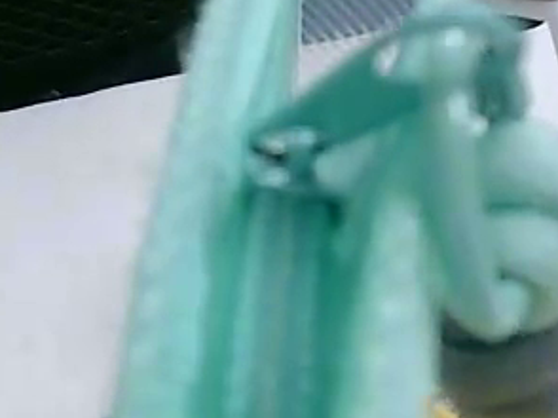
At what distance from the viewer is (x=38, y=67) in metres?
0.758

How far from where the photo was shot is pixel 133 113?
0.462 m

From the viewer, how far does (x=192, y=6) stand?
78.5cm

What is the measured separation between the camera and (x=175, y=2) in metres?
0.779

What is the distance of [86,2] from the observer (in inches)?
29.54

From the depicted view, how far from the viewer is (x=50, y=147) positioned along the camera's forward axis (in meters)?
0.439

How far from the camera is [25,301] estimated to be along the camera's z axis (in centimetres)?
34.9

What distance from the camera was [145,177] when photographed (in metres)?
0.416

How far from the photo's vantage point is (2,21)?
0.733 metres
